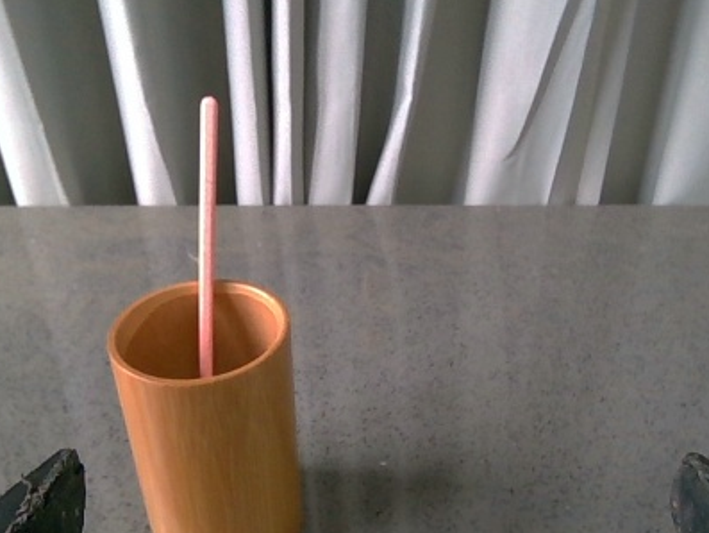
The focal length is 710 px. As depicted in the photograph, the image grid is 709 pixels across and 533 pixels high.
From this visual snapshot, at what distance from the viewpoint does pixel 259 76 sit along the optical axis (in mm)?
656

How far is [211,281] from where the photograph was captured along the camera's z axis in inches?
13.51

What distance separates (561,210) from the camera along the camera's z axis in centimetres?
71.4

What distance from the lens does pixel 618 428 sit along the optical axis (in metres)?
0.449

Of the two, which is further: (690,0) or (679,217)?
(679,217)

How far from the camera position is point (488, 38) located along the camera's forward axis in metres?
0.650

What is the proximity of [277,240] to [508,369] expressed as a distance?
258 millimetres

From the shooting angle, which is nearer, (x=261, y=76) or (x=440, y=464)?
(x=440, y=464)

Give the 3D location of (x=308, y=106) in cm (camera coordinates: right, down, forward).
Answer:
(-4.4, -14.8, 67.1)

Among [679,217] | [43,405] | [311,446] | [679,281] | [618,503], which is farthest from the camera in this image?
[679,217]

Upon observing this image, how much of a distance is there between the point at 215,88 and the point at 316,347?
0.306m

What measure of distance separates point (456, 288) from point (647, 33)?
0.941 ft

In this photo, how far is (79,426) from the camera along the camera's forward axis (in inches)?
17.45

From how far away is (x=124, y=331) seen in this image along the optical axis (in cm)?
31.9

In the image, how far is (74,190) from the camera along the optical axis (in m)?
0.720

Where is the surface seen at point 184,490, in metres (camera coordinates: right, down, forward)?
(-0.077, 0.101, 0.312)

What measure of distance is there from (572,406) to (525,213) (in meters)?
0.281

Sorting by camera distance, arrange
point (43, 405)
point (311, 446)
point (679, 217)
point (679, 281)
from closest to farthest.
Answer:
1. point (311, 446)
2. point (43, 405)
3. point (679, 281)
4. point (679, 217)

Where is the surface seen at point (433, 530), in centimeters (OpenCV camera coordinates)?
(4.2, 14.2, 37.7)

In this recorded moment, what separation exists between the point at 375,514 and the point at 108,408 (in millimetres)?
194

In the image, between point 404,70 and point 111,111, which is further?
point 111,111

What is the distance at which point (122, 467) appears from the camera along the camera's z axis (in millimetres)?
413

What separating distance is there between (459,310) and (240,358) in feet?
0.806
